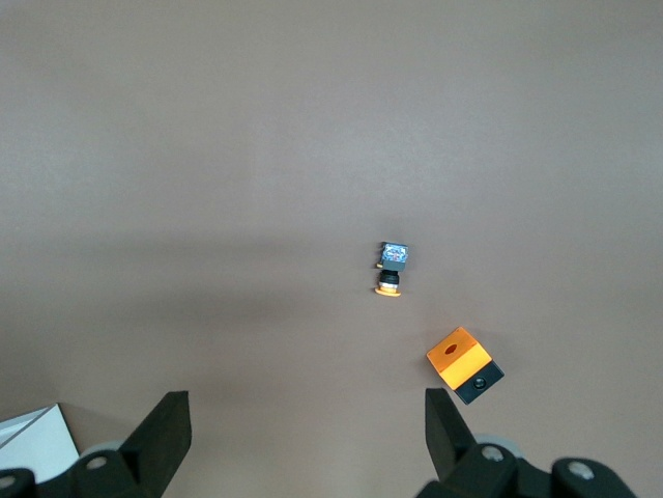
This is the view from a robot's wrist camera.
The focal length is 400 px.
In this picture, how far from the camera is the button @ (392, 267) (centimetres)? Approximately 58.4 cm
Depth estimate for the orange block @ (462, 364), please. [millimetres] Approximately 565 mm
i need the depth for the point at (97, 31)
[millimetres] Approximately 553 mm
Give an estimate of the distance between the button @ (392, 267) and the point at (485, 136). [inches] Approximately 9.4 in
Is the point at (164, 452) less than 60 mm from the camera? Nope
